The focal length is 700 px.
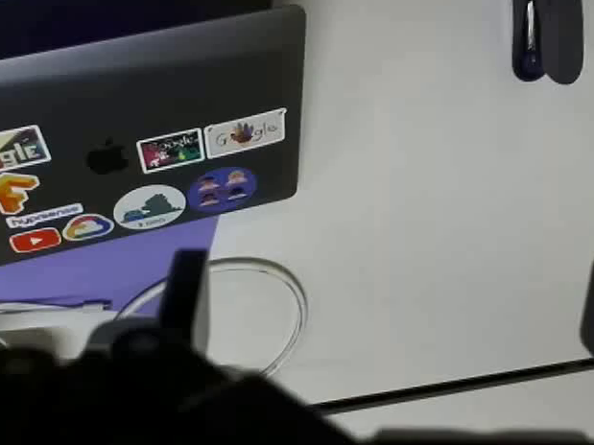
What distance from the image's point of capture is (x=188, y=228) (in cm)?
62.8

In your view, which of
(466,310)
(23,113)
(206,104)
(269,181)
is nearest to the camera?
(23,113)

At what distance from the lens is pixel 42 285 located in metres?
0.61

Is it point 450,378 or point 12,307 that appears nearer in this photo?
point 12,307

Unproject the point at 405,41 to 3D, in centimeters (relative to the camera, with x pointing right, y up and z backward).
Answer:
(9.4, 15.8, -61.4)

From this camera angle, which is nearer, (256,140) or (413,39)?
(256,140)

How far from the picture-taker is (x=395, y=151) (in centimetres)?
65.8

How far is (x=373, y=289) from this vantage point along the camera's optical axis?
2.359 feet

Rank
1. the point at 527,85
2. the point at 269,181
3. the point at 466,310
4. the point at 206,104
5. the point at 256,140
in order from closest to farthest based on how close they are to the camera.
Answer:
the point at 206,104
the point at 256,140
the point at 269,181
the point at 527,85
the point at 466,310

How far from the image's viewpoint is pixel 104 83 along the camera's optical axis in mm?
456

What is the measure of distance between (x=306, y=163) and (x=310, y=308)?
156 millimetres

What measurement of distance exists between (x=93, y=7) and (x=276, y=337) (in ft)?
1.19

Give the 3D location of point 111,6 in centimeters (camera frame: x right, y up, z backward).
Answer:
(-14.1, 16.4, -52.4)

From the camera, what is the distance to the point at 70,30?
52.3cm

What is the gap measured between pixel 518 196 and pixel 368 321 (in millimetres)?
199

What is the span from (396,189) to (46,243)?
322 mm

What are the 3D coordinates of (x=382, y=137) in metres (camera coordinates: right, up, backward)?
(0.078, 0.078, -0.648)

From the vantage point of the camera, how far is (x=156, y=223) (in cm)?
58.8

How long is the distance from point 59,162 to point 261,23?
175 millimetres

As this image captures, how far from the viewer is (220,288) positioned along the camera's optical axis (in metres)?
0.67

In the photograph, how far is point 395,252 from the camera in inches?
27.85

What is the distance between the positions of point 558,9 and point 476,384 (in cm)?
43.9

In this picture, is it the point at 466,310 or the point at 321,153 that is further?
the point at 466,310
